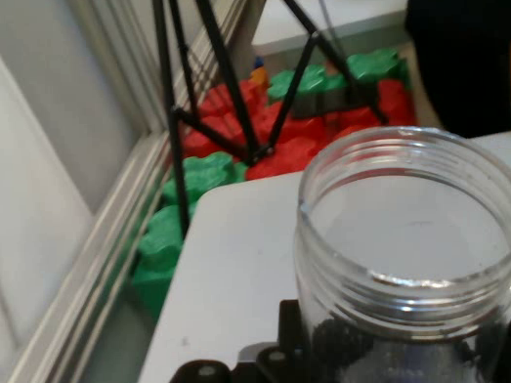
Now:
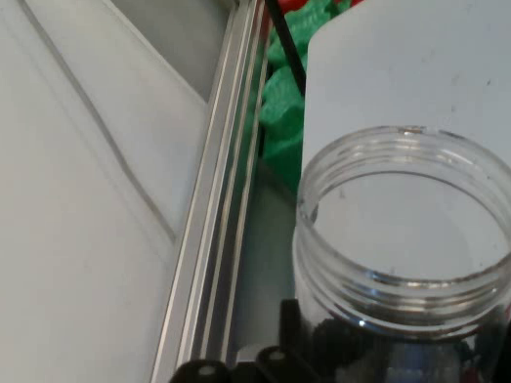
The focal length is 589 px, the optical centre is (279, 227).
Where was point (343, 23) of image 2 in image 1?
[233, 192]
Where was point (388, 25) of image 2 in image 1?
[268, 209]
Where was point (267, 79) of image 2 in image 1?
[155, 211]
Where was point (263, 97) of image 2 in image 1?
[147, 226]
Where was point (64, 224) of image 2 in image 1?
out of view
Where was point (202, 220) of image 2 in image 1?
[52, 334]
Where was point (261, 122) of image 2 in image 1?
[138, 250]
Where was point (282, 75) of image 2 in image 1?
[170, 213]
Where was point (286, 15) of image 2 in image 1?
[187, 159]
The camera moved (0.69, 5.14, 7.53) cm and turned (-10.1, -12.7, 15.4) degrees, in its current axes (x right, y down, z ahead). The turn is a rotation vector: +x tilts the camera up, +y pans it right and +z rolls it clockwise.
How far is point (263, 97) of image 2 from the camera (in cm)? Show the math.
Match in image 1: (147, 226)
Lens distortion: small
With the camera's turn undone = (147, 226) rotated by (10.1, 12.7, -15.4) degrees = (268, 141)
Shift in y = 141 - 97 = 44 px
Pixels from centre = 141 - 227 = -86 px
Depth = (focal length * move down - pixels from centre * move ahead) / shift = (589 * 5.14 - (-86) * 7.53) / 44 = (3027.46 - (-647.58)) / 44 = 3675.04 / 44 = 83.5 cm
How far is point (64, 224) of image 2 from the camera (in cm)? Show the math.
Match in image 1: out of view, so can't triangulate
Estimated depth ~ 57.9 cm
